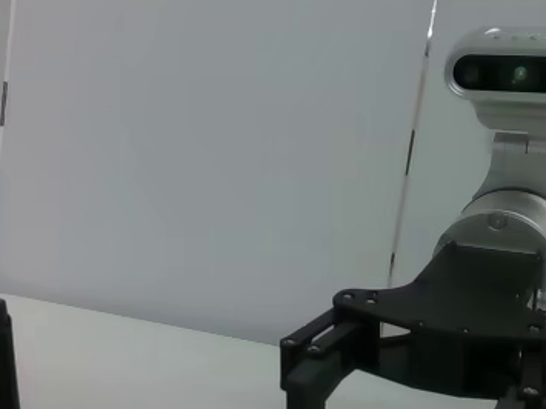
(1) Can you tell me which is farther away, the surface at (534, 8) or the surface at (512, 220)? Answer in JSON.
Solution: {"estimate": "surface at (534, 8)"}
(2) Can you tell me which is farther away, the surface at (106, 403) or the surface at (233, 9)? Answer in JSON.
Solution: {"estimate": "surface at (233, 9)"}
(3) Let me know the depth of the surface at (349, 159). Use centimetres. Answer in JSON.
Solution: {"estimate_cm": 85.4}
(4) how far away is the surface at (180, 236) from the camera in this shot
Use centimetres. Answer in JSON.
Solution: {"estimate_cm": 88.5}
(5) At what distance from the camera does the surface at (43, 208) appear? Use centimetres. Answer in JSON.
Solution: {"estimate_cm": 89.8}
(6) how far is the surface at (349, 159) from the surface at (43, 208) in real life
Use centimetres. Answer in JSON.
Solution: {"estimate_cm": 29.8}
(7) Give the 3D distance separating the surface at (233, 9) and the surface at (180, 236). Use centimetres. Answer in JSON.
Solution: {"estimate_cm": 21.6}
